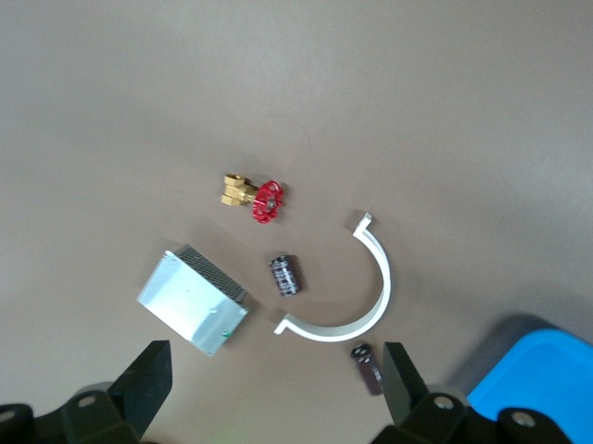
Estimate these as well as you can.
| jaw tip to the red-handled brass valve seen at x=239, y=191 distance (centimeters) | 29 |
| the perforated metal box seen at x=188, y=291 fingertip range (centimeters) | 34 |
| gap fingertips the dark brown cylindrical capacitor seen at x=283, y=270 (centimeters) | 28 |
